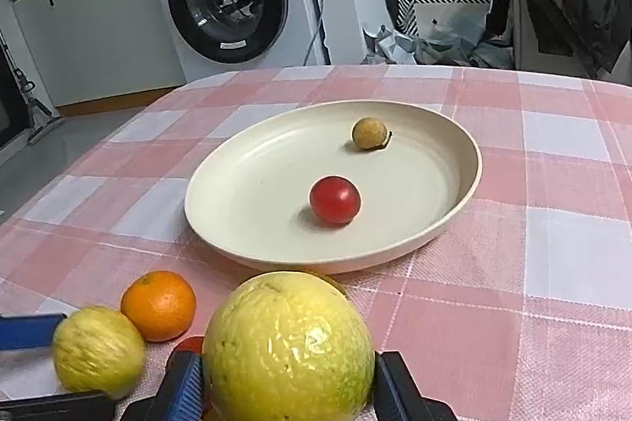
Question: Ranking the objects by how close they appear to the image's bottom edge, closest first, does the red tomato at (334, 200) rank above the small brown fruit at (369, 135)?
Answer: yes

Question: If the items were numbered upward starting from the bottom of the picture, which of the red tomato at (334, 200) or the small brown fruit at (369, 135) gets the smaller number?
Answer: the red tomato

